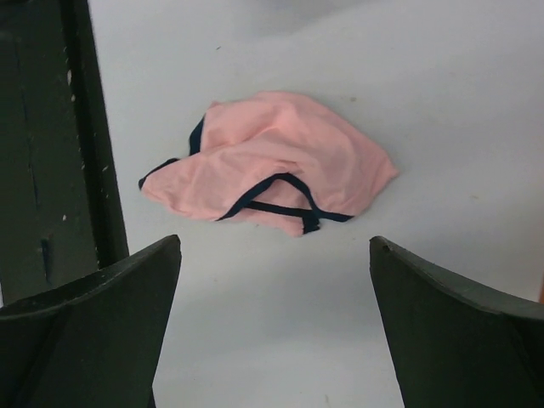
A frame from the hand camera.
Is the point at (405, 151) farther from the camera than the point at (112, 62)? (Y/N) N.
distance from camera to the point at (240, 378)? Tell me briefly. I'd estimate 0.302 m.
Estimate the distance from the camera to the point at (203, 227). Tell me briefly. 0.316 m or so.
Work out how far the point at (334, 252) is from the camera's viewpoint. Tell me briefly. Close to 0.295 m.
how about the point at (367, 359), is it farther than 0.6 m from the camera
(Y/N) N.
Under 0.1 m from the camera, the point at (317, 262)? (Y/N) N.
